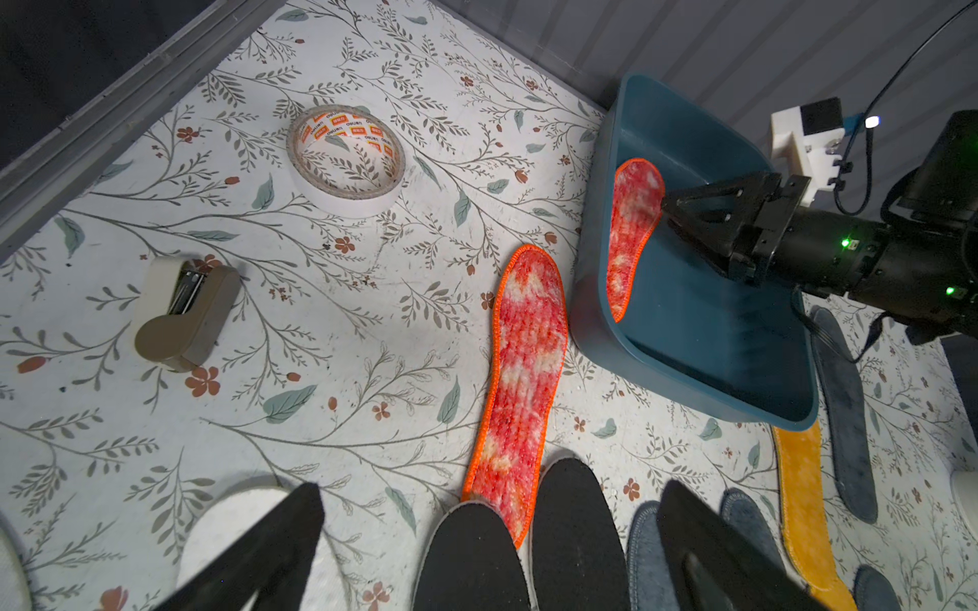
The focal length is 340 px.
From the fingertips, the distance to the red-orange insole located at <640, 187> comes to 40.3 centimeters.
Compared with the jaws, the orange insole located at <527, 310> is off to the right.
In the gripper's forward direction, the gap from the tips to the orange insole located at <527, 310> measures 21.2 centimeters.
Looking down the gripper's axis, the fingertips are behind the tape roll located at <344, 149> by 26.9 centimeters.
To be in line with the tape roll located at <344, 149>, the fingertips should slide 12.9 centimeters left.
As shown by the wrist cam, the gripper reaches the tape roll located at <344, 149> in aim by moving up.
